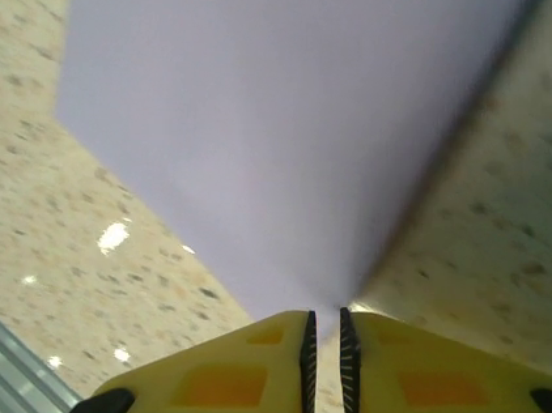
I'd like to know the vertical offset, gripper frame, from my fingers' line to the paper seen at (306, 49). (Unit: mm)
47 millimeters up

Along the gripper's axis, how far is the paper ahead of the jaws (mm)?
22 millimeters

